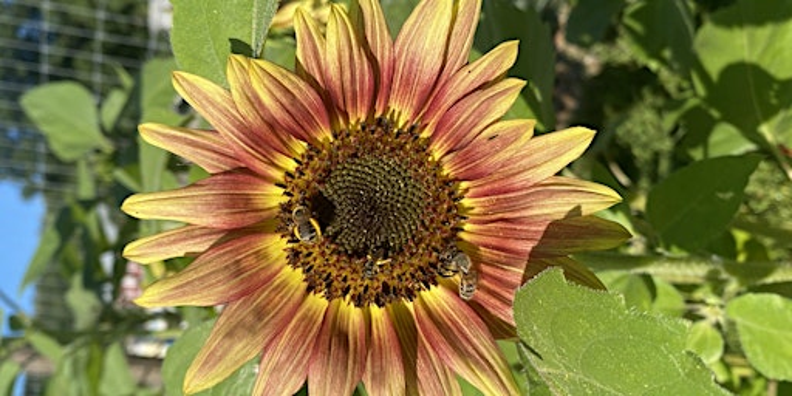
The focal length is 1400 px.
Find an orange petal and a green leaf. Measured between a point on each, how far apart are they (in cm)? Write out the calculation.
Orange petal: pixel (212, 201), depth ~ 36.0 cm
Green leaf: pixel (699, 200), depth ~ 44.8 cm
Difference across the image ~ 14.5 cm
Depth difference = 44.8 - 36.0 = 8.8 cm
Distance = sqrt(difference across the image**2 + depth difference**2) = sqrt(14.5**2 + 8.8**2) = 17.0 cm
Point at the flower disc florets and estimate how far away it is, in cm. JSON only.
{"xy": [370, 215], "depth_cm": 39.6}
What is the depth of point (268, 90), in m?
0.354
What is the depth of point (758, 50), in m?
0.481
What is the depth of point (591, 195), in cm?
35.2
